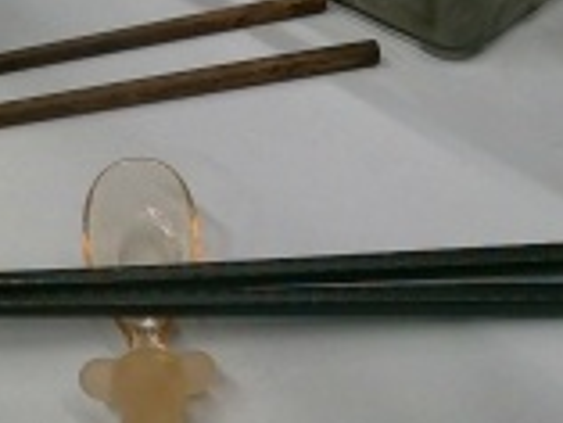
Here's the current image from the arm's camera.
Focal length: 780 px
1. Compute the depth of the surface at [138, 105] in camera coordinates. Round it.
About 23 cm from the camera.
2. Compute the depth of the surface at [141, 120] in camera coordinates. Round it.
About 22 cm from the camera.
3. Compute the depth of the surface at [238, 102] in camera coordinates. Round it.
About 23 cm from the camera.
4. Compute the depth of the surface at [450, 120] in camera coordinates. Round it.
About 22 cm from the camera.
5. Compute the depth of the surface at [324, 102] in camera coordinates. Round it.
About 23 cm from the camera.
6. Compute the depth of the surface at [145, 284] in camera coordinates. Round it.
About 17 cm from the camera.
